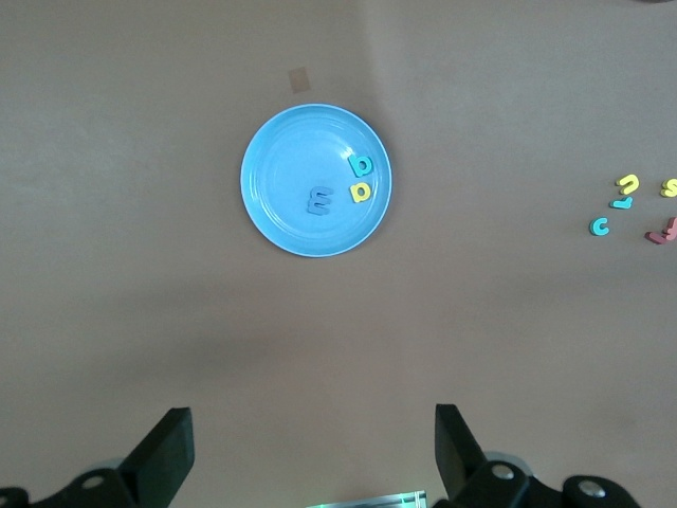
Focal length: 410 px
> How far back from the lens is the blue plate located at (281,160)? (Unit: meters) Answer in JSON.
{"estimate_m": 0.547}
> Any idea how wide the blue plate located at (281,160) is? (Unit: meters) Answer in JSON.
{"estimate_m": 0.198}
